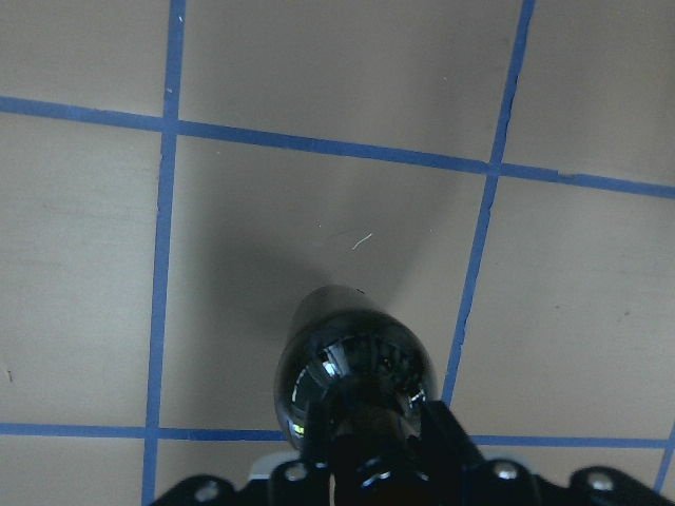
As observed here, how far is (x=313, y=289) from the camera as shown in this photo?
0.38 metres

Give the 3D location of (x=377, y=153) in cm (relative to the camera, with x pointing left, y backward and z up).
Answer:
(-2.6, -36.1, 7.3)

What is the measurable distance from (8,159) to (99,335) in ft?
0.45

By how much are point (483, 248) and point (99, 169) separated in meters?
0.29

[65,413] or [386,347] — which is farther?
[65,413]

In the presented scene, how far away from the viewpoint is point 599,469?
0.355ft

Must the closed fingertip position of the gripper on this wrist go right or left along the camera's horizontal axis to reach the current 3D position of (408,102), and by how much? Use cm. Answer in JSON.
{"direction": "right", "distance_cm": 3.7}

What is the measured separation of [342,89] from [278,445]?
29.0 centimetres

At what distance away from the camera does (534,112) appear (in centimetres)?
37.2

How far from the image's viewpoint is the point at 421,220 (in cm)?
38.0

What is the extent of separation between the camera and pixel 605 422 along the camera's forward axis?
17.97 inches

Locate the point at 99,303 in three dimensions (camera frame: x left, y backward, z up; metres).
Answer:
(0.178, -0.357, -0.037)

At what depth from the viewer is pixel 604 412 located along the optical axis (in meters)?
0.45

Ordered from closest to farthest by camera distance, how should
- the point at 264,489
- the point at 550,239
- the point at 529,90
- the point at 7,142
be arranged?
the point at 264,489 → the point at 7,142 → the point at 529,90 → the point at 550,239

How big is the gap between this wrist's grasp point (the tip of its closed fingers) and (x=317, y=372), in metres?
0.05

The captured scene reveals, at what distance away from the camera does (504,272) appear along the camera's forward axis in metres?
0.40

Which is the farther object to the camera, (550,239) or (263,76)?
(550,239)

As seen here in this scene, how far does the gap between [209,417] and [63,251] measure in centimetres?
16.9

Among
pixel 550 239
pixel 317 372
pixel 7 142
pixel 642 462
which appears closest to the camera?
pixel 317 372

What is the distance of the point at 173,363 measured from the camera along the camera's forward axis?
37.7 centimetres

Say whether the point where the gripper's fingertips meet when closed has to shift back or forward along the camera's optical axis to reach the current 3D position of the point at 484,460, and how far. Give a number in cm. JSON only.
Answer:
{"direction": "back", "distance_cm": 4.4}

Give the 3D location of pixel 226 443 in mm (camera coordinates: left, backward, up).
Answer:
(95, -401, -157)

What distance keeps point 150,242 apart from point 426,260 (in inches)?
8.24

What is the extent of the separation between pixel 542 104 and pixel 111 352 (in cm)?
37.7

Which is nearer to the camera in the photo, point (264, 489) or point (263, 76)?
point (264, 489)

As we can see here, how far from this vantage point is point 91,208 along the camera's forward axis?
340 millimetres

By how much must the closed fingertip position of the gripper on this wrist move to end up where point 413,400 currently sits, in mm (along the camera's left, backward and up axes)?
(-19, -46, -4)
